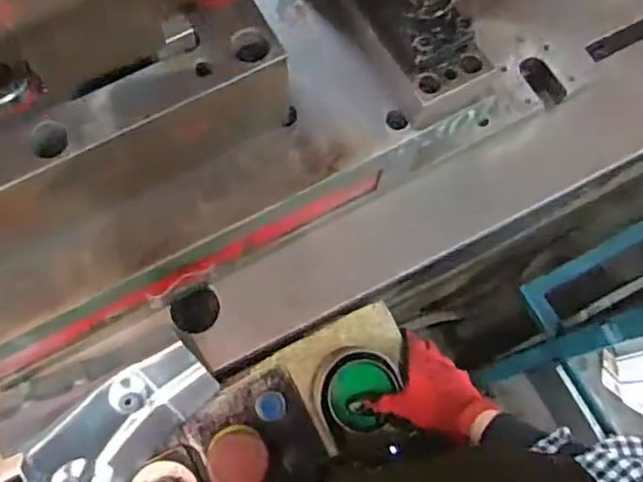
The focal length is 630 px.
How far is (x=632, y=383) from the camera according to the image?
1.016 metres

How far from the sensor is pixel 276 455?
24.85 inches

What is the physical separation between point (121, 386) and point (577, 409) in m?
0.768

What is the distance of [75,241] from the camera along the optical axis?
1.580ft

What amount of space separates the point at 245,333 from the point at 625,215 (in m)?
1.342

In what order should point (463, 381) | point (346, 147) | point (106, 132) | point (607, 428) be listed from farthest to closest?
point (607, 428) → point (463, 381) → point (346, 147) → point (106, 132)

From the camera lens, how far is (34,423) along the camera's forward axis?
559 mm

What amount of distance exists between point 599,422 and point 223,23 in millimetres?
904

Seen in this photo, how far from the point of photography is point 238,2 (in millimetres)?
457

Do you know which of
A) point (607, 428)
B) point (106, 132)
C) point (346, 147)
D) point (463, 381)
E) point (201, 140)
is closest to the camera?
point (106, 132)

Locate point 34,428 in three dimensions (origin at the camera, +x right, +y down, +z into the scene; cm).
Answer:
(-25.7, 16.7, 55.7)

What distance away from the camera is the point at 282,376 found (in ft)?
2.094

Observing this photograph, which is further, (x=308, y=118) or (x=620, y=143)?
(x=620, y=143)

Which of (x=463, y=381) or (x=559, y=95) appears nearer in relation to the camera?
(x=463, y=381)

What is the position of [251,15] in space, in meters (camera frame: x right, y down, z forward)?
(-0.053, -0.168, 0.461)

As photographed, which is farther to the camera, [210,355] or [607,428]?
[607,428]

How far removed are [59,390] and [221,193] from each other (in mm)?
248

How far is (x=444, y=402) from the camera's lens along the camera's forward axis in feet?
1.887

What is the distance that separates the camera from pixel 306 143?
549 millimetres

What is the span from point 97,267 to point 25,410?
0.576ft

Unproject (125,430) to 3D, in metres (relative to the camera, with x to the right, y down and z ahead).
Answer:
(-0.187, 0.178, 0.595)

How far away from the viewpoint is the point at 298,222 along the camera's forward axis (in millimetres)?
615

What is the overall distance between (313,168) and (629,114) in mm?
401
